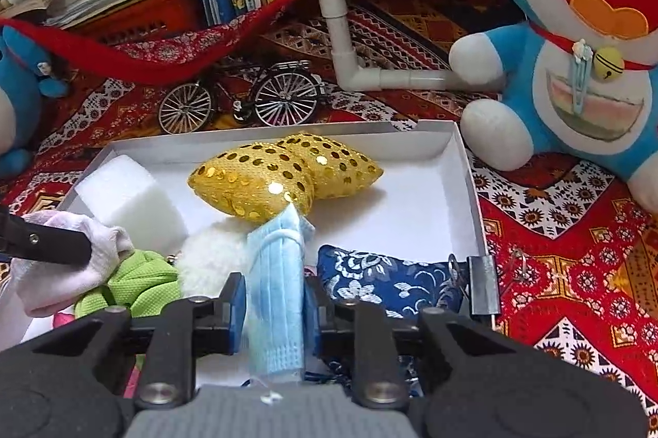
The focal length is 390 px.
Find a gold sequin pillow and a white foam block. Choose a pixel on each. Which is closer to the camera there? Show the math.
Gold sequin pillow: at (252, 181), depth ≈ 20.2 cm
White foam block: at (120, 193), depth ≈ 24.0 cm
Comparison: 20.2 < 24.0
Answer: gold sequin pillow
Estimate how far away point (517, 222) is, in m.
0.21
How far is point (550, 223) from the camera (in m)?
0.20
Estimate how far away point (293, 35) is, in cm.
39.6
